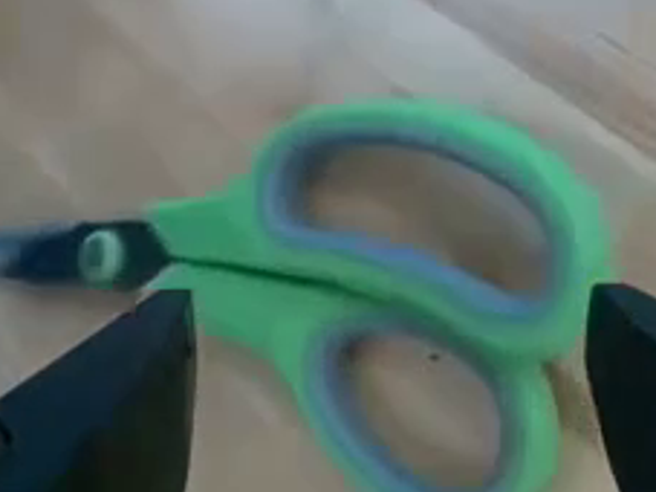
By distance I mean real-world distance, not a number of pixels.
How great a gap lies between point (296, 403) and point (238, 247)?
0.110 feet

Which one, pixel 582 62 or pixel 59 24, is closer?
pixel 582 62

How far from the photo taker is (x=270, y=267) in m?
0.18

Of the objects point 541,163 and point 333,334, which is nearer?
point 541,163

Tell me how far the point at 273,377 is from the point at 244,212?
3.5 cm

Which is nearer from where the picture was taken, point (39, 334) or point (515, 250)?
point (515, 250)

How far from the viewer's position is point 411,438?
6.88 inches

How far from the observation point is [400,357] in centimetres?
17.4

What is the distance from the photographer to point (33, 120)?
238 mm

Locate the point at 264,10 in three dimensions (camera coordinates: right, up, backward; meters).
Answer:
(-0.013, 0.048, -0.187)

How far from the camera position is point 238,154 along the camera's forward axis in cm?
19.5

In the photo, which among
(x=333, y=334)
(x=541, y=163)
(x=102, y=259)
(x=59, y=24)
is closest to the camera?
(x=541, y=163)

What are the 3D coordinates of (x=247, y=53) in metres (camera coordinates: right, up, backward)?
(-0.017, 0.040, -0.191)

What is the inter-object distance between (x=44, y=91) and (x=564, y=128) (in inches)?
5.52

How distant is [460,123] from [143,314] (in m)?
0.07

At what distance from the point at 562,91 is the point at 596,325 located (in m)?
0.06

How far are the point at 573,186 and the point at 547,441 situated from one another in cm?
4.1

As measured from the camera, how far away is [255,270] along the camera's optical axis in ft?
0.61

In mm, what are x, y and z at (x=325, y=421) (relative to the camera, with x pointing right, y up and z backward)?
(-1, -32, -175)

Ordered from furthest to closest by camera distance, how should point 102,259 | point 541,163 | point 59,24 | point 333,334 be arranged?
point 59,24
point 102,259
point 333,334
point 541,163

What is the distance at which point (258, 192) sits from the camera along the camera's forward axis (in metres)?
0.18

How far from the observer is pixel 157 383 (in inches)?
3.41

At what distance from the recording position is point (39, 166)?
0.24 metres
